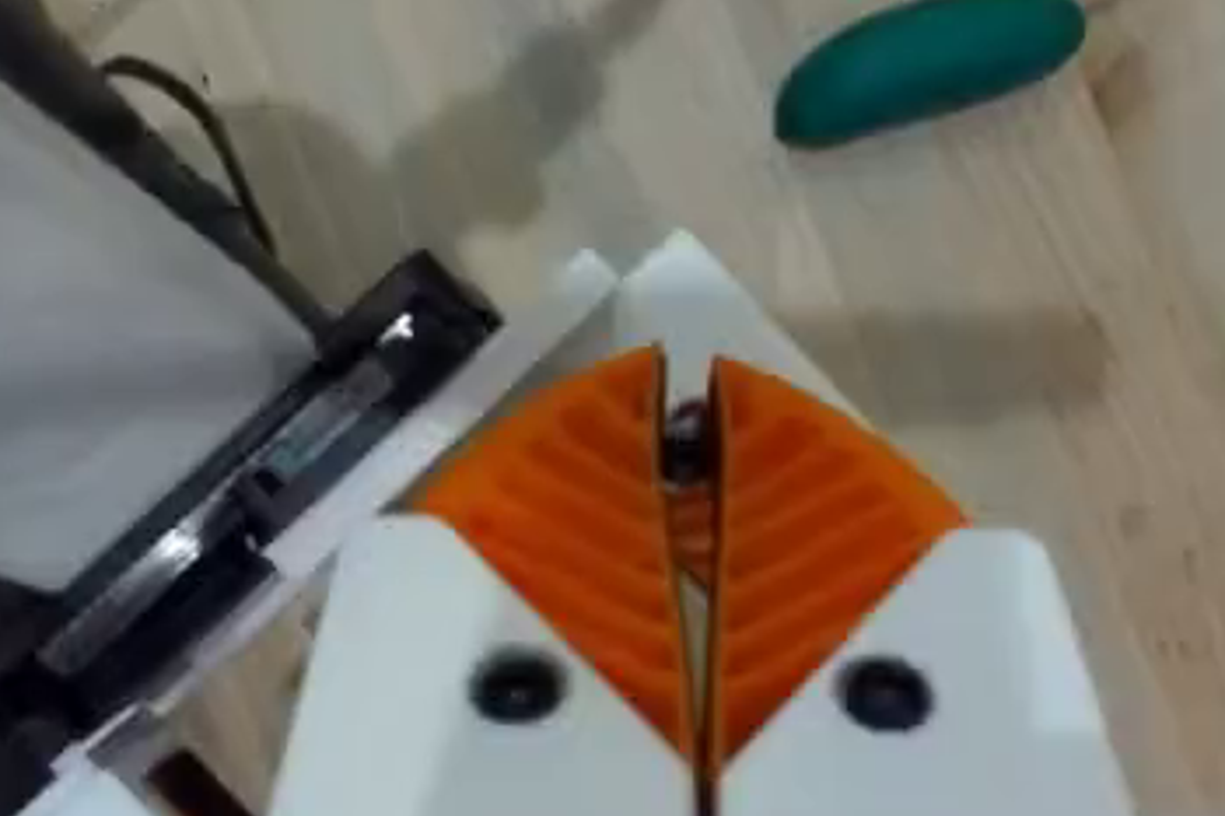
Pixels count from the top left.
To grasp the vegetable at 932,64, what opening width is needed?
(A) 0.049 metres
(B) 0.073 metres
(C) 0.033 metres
C
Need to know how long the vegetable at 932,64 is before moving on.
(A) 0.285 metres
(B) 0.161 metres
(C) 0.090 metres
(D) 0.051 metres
C
